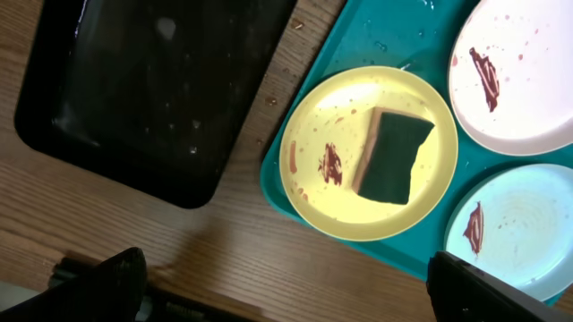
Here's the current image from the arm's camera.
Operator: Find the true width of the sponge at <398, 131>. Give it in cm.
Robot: 5.1 centimetres
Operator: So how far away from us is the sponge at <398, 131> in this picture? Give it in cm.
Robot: 28.2 centimetres
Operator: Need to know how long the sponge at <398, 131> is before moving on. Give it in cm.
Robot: 9.1 centimetres
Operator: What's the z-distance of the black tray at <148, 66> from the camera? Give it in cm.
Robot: 28.5 centimetres
